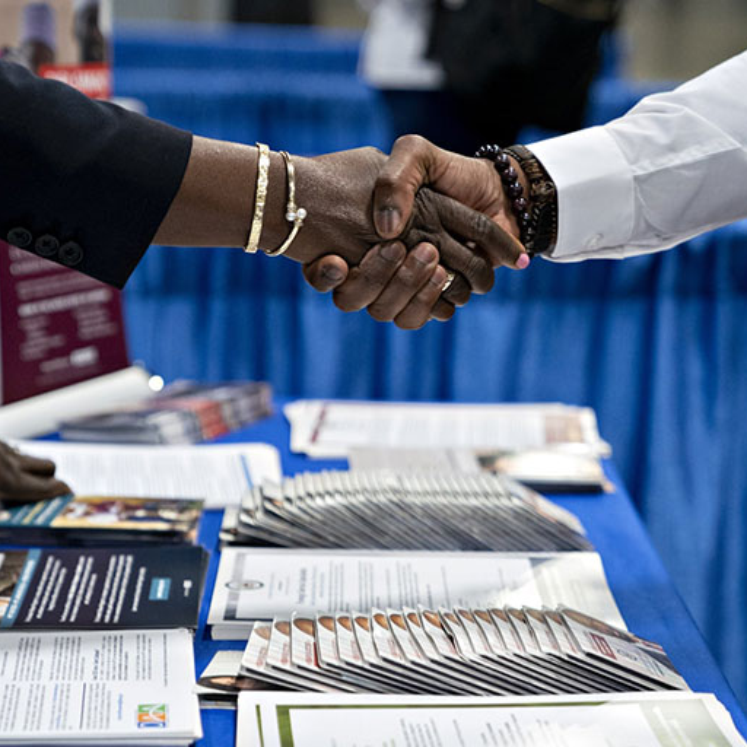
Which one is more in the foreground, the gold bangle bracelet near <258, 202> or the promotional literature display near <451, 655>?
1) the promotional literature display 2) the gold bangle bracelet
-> 1
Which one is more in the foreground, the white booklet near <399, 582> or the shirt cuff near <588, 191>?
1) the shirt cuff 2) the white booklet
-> 2
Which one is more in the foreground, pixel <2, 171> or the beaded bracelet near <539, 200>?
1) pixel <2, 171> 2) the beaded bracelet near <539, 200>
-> 1
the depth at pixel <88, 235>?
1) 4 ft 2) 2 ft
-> 1
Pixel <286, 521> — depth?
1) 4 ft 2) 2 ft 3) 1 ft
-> 1
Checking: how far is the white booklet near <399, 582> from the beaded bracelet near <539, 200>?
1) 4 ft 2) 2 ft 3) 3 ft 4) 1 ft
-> 4
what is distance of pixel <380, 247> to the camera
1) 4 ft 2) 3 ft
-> 1
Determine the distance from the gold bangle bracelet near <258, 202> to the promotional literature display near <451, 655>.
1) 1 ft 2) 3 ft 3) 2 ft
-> 1
